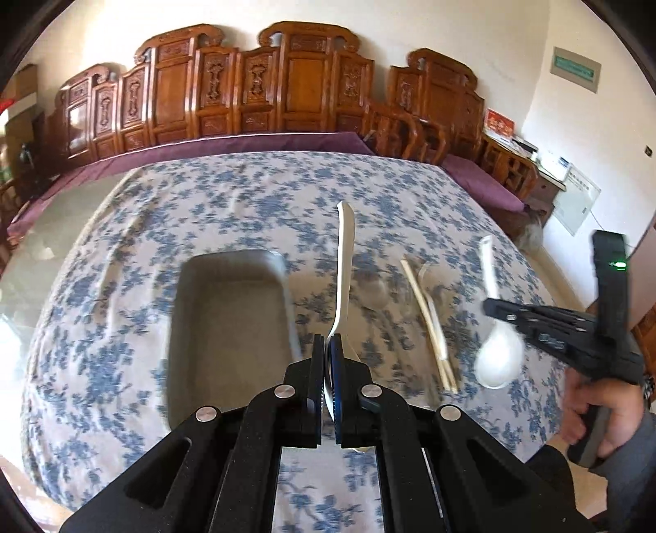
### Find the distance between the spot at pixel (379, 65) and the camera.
approximately 993 mm

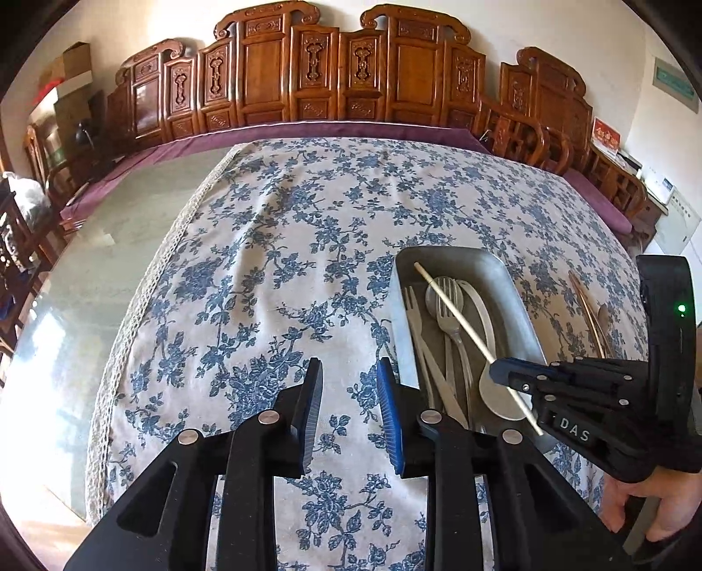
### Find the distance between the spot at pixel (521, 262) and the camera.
approximately 330 mm

